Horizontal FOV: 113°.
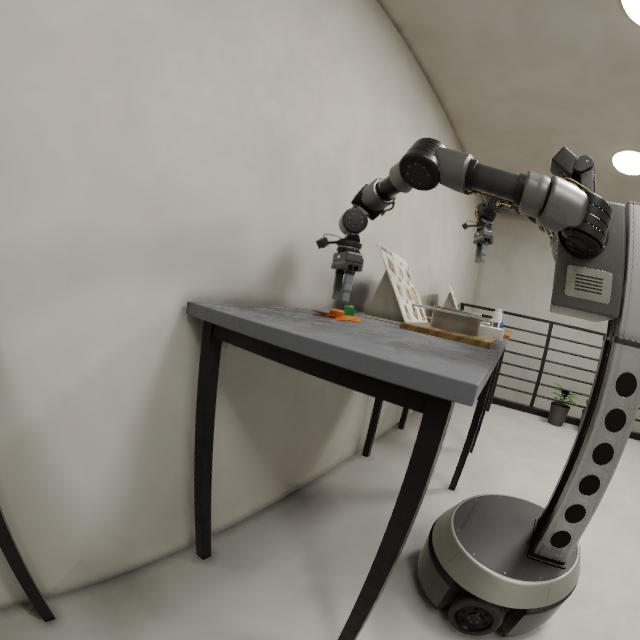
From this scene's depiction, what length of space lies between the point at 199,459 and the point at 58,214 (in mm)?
650

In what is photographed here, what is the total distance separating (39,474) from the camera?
1.457ft

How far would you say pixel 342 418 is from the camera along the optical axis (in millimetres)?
1492

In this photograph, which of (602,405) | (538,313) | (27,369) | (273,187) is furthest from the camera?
(538,313)

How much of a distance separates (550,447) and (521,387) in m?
1.981

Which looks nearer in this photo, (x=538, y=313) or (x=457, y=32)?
(x=457, y=32)

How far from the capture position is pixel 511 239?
3.801m

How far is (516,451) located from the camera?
1883 millimetres

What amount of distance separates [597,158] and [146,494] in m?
3.387

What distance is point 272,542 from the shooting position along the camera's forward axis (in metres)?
0.933

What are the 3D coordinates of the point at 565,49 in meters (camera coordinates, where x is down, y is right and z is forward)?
(-1.389, 1.260, 0.892)

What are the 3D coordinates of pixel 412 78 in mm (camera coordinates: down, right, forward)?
(-1388, 532, 1450)

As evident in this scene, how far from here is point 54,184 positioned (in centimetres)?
40.8

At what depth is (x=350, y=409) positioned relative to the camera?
5.059 ft

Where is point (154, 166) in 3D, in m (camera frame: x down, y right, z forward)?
(-0.322, -0.347, 0.566)

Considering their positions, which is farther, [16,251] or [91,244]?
[91,244]

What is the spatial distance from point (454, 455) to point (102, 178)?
2139 millimetres

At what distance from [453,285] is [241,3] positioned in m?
2.771

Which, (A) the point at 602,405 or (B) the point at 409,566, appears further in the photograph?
(B) the point at 409,566

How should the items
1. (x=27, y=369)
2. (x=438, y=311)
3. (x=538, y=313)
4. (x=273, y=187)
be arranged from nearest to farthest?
1. (x=27, y=369)
2. (x=273, y=187)
3. (x=438, y=311)
4. (x=538, y=313)

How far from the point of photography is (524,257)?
3.704 m

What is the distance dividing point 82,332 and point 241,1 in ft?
3.058

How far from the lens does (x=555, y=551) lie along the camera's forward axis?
0.567 m
